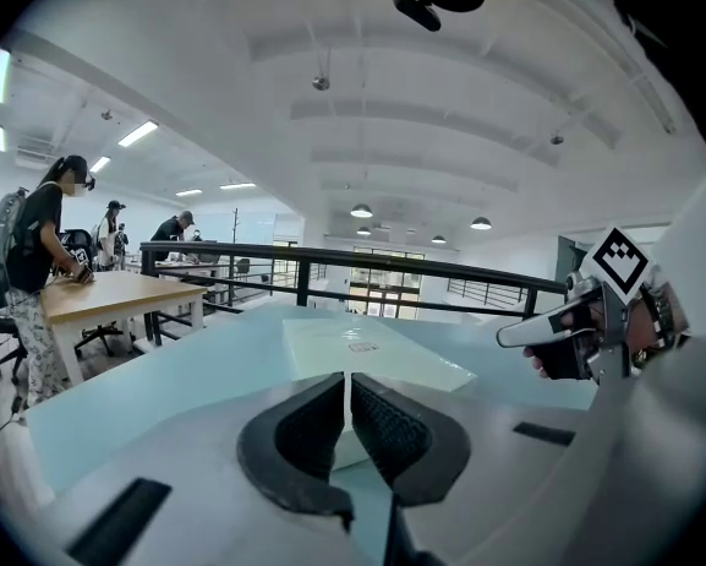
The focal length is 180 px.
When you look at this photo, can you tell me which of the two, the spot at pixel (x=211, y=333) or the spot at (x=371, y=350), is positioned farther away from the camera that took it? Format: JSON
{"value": "spot at pixel (x=211, y=333)"}
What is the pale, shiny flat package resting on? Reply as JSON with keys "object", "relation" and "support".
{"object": "pale shiny flat package", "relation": "on", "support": "light blue tabletop"}
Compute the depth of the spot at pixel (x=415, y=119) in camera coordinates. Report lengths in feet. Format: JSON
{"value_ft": 8.5}
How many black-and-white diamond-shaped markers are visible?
Just one
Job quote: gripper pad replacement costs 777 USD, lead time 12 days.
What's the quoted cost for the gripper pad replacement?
The gripper pad replacement is quoted at 777 USD.
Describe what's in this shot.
A fisheye view from a gripper with black jaws over a light blue table holding a pale flat package, with another hand-held device at right and people working at tables in a bright white room behind a black railing.
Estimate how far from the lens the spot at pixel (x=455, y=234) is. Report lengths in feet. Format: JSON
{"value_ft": 20.3}
